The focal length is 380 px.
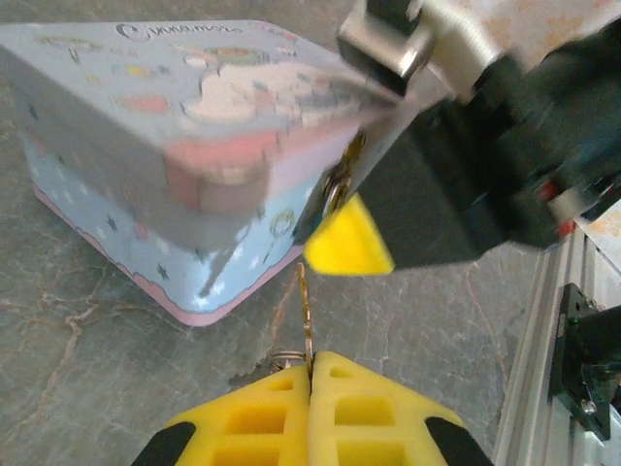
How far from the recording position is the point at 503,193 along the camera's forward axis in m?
0.14

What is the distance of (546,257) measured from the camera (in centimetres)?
51.2

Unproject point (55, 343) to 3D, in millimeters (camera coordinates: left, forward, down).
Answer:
(109, 164, 48)

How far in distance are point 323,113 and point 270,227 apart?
53 millimetres

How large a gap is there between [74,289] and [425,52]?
19.2 centimetres

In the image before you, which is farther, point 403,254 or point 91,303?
point 91,303

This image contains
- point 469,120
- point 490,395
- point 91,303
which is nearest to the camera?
point 469,120

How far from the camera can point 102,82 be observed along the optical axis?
0.13 m

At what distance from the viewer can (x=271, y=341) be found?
0.22 m

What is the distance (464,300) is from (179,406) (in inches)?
10.68

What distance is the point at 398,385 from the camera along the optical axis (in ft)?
0.23

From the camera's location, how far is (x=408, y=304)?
30.6cm

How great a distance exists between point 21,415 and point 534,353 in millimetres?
406

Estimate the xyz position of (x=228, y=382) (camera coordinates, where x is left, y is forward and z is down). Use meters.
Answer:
(0.040, 0.197, 0.077)

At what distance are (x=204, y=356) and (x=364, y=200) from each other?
0.381 ft

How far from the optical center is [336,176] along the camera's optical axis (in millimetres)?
179

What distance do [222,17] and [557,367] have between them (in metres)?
0.48

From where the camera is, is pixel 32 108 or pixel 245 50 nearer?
pixel 32 108

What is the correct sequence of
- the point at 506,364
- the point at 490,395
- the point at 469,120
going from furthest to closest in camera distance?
the point at 506,364 → the point at 490,395 → the point at 469,120

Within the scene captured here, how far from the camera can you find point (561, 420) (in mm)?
341

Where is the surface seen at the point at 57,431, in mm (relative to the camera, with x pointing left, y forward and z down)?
(99, 150, 79)

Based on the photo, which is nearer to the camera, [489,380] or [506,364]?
[489,380]

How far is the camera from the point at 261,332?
0.22m
